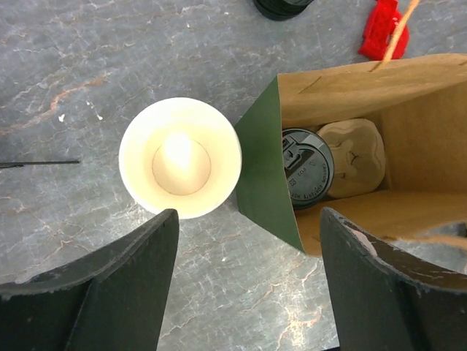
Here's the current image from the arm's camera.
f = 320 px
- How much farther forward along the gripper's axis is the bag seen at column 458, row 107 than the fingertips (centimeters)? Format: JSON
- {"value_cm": 16}
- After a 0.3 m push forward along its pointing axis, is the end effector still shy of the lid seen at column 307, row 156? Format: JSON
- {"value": false}
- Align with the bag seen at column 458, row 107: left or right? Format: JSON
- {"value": "right"}
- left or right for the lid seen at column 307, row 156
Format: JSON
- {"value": "right"}
